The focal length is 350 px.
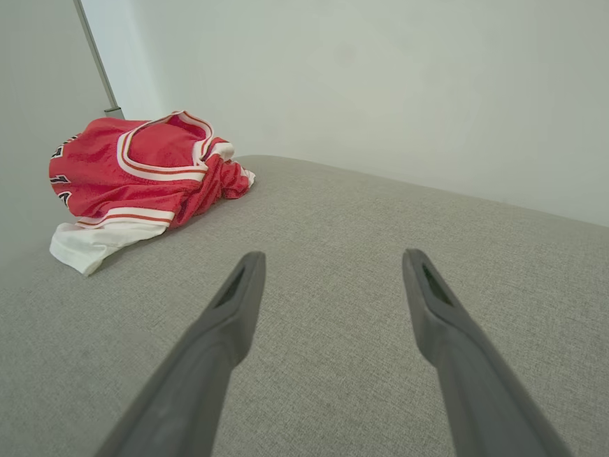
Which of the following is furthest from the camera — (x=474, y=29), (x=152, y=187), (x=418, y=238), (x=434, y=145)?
(x=434, y=145)

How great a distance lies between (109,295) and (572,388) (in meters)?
0.368

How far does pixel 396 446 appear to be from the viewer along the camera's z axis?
165mm

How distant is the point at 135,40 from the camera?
3.495 feet

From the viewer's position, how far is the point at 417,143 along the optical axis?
1.977ft

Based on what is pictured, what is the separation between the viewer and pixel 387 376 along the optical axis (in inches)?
7.74

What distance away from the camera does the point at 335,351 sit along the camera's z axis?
8.67 inches

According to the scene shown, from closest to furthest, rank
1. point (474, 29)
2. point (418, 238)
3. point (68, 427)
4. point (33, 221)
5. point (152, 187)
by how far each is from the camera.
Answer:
point (68, 427) → point (418, 238) → point (152, 187) → point (474, 29) → point (33, 221)

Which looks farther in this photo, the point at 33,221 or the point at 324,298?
the point at 33,221

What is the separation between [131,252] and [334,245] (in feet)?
0.728

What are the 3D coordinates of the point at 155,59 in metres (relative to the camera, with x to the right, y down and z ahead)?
(-0.422, -0.483, 1.052)

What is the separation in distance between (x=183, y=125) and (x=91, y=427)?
0.397 meters

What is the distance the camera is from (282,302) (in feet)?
0.882

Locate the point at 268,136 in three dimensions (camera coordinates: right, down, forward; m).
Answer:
(-0.086, -0.225, 0.864)

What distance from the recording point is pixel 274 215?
39.7 cm

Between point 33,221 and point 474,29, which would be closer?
point 474,29

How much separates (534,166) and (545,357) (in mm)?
404

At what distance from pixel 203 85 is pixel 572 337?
3.227 ft

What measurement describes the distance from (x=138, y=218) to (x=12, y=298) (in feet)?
0.478

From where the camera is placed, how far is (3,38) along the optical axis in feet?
2.816

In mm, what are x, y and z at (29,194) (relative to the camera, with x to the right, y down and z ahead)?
(-708, -85, 956)

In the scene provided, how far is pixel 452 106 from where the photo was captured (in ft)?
1.757

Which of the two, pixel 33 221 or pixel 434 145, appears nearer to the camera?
pixel 434 145
